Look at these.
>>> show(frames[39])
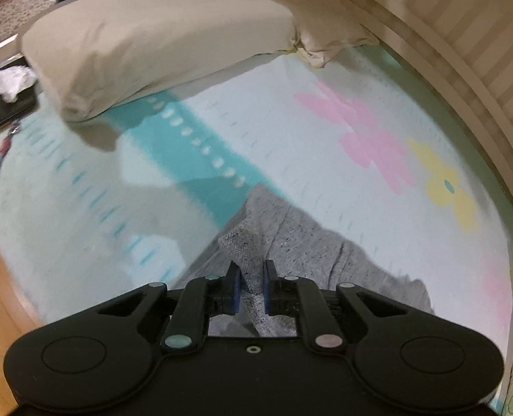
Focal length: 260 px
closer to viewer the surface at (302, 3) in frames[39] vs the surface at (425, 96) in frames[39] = surface at (302, 3) in frames[39]
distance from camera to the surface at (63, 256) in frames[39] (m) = 0.184
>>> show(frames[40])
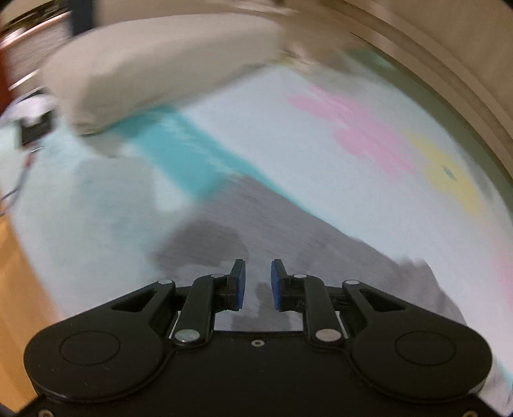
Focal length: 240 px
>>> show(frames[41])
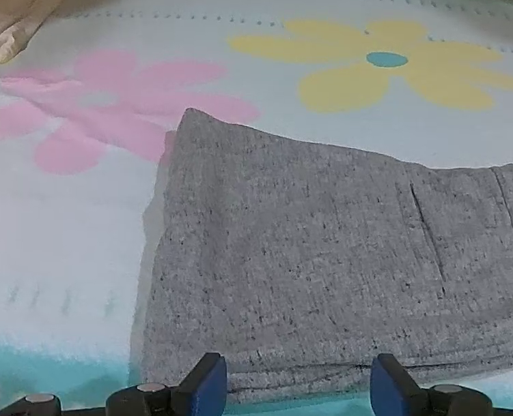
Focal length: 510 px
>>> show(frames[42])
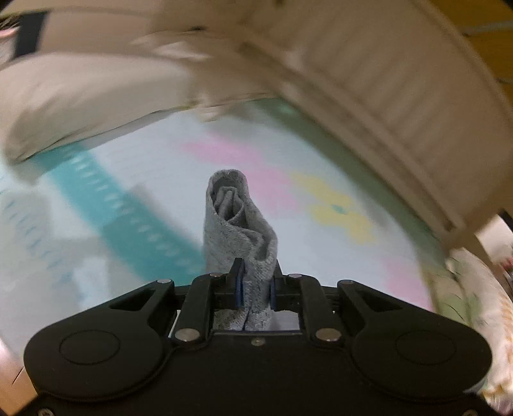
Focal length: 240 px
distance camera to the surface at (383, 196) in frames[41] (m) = 0.331
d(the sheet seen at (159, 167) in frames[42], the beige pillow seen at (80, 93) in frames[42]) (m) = 0.207
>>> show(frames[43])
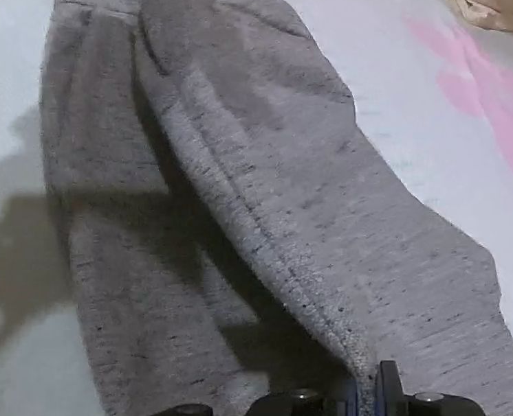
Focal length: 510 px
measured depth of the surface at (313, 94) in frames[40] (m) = 0.457
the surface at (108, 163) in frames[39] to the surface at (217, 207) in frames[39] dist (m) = 0.128
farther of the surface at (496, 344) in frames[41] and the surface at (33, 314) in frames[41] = surface at (33, 314) in frames[41]
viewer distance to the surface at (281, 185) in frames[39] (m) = 0.312
